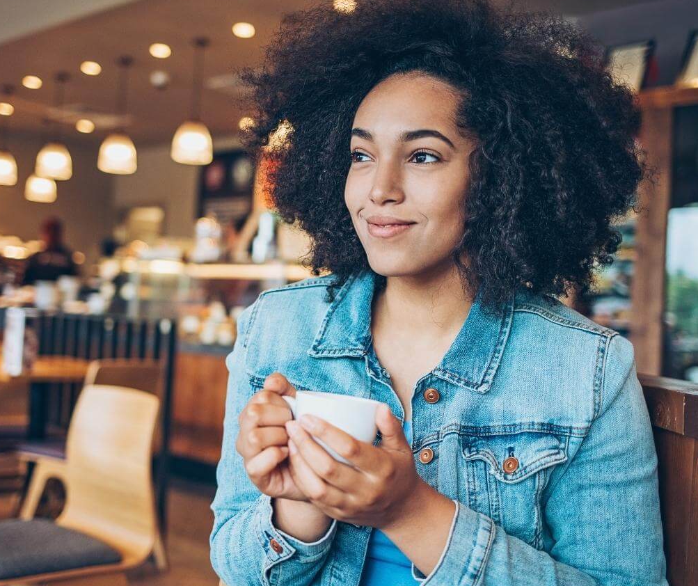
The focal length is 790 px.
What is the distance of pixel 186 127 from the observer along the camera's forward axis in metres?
5.50

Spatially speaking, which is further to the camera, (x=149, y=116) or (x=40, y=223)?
(x=40, y=223)

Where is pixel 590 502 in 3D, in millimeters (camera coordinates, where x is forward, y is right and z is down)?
(1025, 313, 271)

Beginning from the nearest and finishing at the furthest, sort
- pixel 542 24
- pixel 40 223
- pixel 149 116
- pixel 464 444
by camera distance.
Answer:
pixel 464 444 < pixel 542 24 < pixel 149 116 < pixel 40 223

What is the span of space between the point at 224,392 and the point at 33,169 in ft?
22.9

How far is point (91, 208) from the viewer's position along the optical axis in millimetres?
11228

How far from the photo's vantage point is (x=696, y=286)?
410 cm

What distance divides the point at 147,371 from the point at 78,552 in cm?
140

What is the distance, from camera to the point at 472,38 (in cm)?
123

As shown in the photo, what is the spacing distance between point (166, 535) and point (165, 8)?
3.42 metres

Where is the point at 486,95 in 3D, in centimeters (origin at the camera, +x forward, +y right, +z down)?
(120, 21, -30)

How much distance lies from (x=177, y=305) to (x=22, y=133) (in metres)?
5.99

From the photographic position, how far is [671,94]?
4.03 meters

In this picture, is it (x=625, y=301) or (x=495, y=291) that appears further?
(x=625, y=301)

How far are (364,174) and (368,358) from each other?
0.28 m

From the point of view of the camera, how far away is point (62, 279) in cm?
633

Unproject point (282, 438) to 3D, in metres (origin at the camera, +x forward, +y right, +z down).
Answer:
(0.85, -0.07, 0.16)

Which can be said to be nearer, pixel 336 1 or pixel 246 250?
pixel 336 1

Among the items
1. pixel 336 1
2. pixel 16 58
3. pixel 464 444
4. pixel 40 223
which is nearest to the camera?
pixel 464 444

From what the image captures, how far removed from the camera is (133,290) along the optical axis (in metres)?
5.49

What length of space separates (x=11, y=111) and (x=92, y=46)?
10.5 feet

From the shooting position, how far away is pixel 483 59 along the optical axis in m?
1.22

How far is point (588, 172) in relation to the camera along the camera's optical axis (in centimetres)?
125
